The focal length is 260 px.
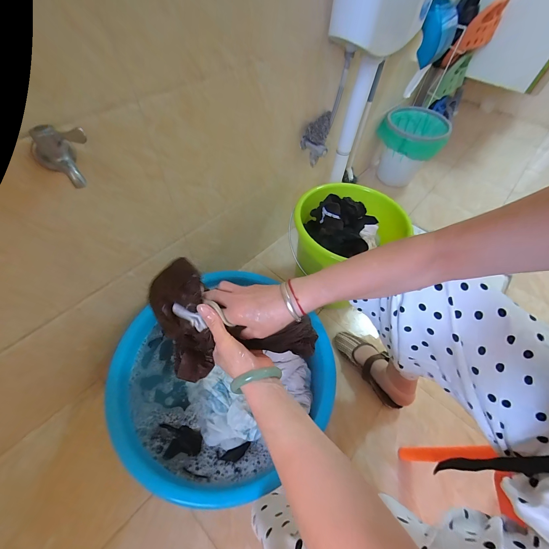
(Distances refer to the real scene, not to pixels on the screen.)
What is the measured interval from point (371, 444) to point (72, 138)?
84.8 cm

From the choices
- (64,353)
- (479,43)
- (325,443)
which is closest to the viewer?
(325,443)

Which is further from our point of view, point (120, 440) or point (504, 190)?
point (504, 190)

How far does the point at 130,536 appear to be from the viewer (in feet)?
1.77

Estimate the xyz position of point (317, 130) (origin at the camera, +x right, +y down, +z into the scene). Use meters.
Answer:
(0.124, -0.415, 0.744)

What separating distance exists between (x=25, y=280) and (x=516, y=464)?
0.80 m

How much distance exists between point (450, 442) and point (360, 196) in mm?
707

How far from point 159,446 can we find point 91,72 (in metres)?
0.64

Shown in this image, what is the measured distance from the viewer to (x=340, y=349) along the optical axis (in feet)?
2.56

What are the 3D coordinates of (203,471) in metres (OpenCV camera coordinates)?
(-0.137, 0.381, 0.499)

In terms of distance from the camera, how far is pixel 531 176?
4.724ft

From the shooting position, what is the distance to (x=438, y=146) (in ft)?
3.44

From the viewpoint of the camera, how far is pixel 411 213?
1190 mm

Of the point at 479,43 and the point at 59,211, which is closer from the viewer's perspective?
the point at 59,211

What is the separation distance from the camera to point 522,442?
36.5cm

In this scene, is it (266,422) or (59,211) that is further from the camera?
(59,211)

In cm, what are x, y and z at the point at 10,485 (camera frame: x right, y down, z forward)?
(-58.5, 46.9, 57.2)

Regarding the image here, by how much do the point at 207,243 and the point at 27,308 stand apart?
393 mm

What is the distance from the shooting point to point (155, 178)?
0.50 m

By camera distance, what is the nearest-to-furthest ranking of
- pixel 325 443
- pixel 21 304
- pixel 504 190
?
1. pixel 325 443
2. pixel 21 304
3. pixel 504 190

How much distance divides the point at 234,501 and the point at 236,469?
53 millimetres

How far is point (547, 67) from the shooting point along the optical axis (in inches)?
45.32

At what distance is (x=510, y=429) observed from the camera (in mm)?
371
